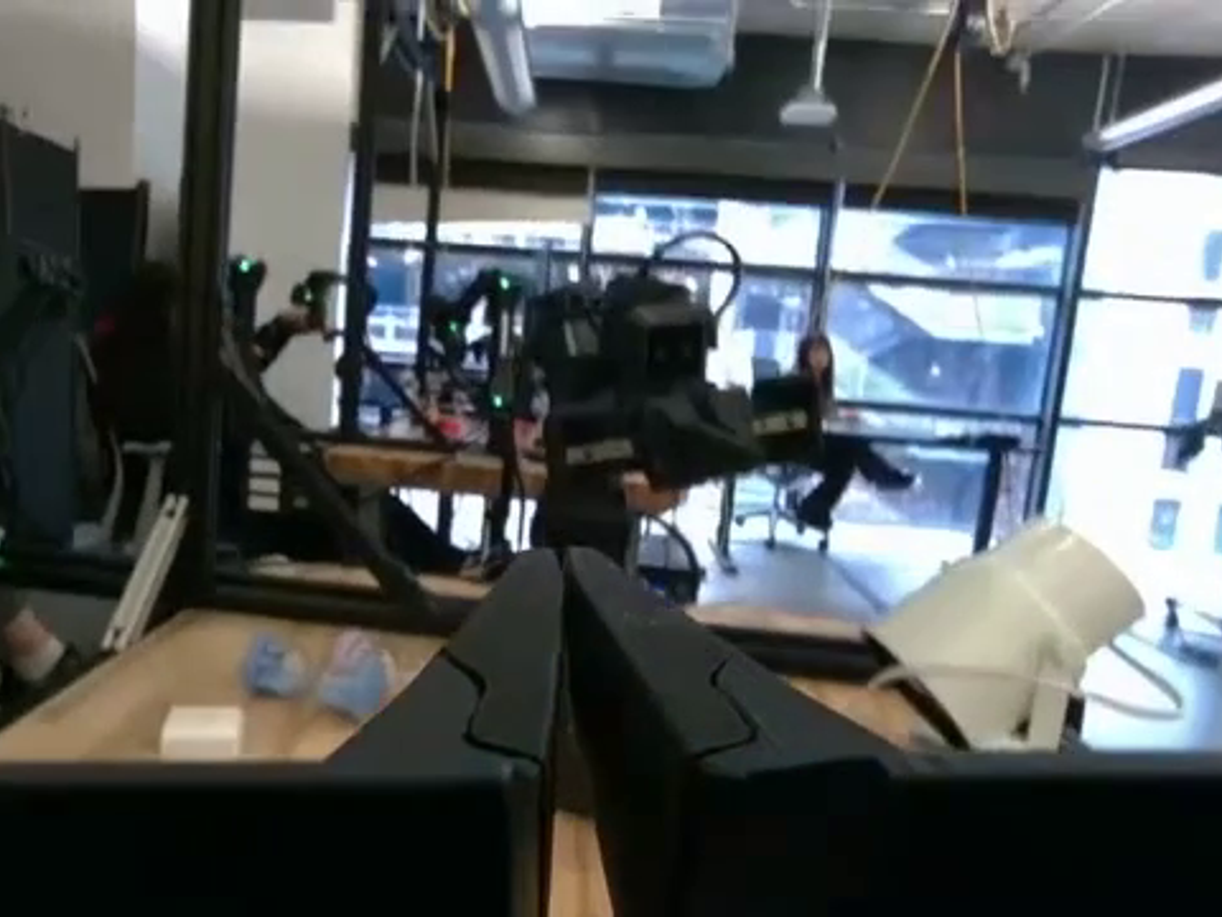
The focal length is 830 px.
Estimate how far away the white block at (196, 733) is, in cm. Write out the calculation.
True size ≈ 4.7 cm
Opposite edges: (161, 733), (240, 733)
Size in pixels = 240 - 161 = 79 px
Depth = focal length × true size / size in pixels = 830 × 4.7 / 79 = 49.4 cm
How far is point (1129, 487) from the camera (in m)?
4.139
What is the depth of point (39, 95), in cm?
351.9
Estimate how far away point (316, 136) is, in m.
3.419
